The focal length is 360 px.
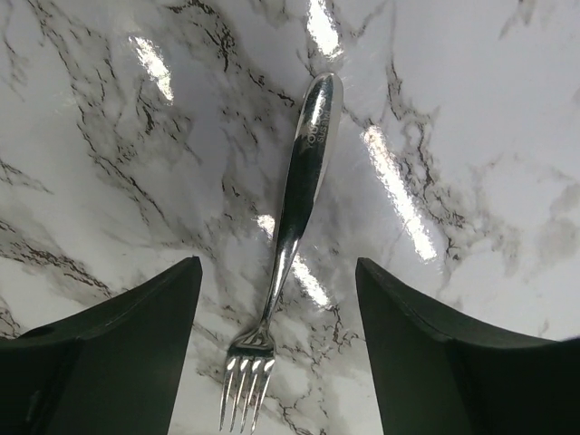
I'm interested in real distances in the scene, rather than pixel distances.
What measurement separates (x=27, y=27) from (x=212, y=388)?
19.2cm

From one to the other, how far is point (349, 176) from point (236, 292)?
0.079 m

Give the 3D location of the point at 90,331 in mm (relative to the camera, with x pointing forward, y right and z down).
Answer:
(76, -44, 24)

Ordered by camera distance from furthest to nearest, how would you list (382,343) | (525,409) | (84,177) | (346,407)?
1. (346,407)
2. (84,177)
3. (382,343)
4. (525,409)

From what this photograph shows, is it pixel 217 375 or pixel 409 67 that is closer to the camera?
pixel 409 67

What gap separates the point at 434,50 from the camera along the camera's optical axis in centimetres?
12.8

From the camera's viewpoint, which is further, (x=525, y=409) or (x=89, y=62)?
(x=89, y=62)

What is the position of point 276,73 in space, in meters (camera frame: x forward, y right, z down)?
(0.128, -0.006, -0.054)

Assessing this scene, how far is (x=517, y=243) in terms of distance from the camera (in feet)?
0.566

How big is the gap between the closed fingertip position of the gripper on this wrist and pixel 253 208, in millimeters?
27

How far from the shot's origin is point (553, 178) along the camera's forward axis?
156mm

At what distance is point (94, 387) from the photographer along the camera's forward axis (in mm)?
72

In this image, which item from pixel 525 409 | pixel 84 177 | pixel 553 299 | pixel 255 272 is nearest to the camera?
pixel 525 409

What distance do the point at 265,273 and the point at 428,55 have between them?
0.114 m

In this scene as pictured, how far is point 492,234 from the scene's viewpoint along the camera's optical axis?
16.9cm

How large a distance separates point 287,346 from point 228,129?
12.3 centimetres

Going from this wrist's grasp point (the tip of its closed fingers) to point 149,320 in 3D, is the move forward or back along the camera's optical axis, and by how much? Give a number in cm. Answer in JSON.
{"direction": "back", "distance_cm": 5.0}

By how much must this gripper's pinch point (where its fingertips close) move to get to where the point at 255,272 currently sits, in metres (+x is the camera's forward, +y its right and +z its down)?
(0.021, -0.012, 0.005)

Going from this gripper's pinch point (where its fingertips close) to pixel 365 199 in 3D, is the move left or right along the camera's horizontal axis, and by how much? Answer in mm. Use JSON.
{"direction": "right", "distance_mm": 38}

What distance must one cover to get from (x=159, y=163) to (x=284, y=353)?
12.3 cm

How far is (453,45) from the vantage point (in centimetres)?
12.7

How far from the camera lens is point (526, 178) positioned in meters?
0.155

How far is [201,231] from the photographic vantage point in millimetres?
158

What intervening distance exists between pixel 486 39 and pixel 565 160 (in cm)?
6.8

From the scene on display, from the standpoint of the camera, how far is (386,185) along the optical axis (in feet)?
0.501

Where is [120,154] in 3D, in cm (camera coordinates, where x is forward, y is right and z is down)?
(13.9, -6.8, -2.7)

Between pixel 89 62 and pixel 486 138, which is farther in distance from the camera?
pixel 486 138
